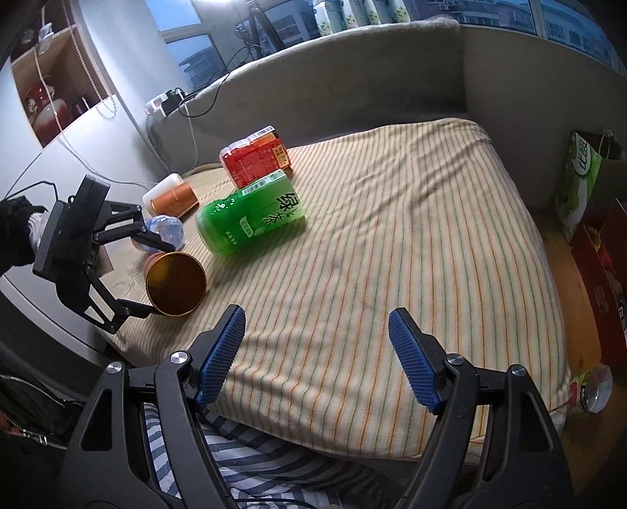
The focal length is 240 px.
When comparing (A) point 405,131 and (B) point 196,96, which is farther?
(B) point 196,96

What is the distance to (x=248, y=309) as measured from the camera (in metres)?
0.218

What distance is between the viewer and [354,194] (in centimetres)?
28.0

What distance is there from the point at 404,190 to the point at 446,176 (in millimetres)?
55

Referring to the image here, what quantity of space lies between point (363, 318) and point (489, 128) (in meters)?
0.452

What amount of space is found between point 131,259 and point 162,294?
268mm

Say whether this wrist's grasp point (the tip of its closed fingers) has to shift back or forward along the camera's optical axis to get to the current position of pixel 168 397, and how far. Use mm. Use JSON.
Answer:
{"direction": "back", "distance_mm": 79}

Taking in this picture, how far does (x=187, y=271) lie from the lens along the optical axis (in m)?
0.248

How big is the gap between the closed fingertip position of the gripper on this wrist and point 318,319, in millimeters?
62

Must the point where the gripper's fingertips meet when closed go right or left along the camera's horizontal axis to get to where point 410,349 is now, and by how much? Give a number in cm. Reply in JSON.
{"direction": "right", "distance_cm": 3.7}

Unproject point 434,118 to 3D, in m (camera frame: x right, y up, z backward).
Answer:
(0.222, 0.242, -0.363)

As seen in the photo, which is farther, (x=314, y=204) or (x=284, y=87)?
(x=284, y=87)

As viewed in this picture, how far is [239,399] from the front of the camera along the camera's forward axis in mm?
163

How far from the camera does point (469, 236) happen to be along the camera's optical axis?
7.14 inches

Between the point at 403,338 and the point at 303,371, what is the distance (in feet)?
0.316

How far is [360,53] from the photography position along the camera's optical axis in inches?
12.43

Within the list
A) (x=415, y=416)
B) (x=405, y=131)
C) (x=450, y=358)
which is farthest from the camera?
(x=405, y=131)

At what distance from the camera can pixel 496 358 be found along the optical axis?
109 millimetres

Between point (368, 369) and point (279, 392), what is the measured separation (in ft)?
0.220

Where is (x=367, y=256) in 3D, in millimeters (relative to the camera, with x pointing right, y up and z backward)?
(47, -7, -213)

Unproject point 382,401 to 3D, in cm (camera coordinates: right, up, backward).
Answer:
(4.3, -9.8, -12.7)

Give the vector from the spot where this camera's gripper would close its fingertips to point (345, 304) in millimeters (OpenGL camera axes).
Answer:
(23, -8, -60)

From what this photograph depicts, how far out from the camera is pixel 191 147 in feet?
1.866

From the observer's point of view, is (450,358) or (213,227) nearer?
(450,358)

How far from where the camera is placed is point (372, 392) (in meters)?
0.134

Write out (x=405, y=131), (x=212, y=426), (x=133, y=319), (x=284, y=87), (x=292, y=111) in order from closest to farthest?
(x=212, y=426) → (x=133, y=319) → (x=405, y=131) → (x=284, y=87) → (x=292, y=111)

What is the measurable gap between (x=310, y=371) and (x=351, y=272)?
0.298 ft
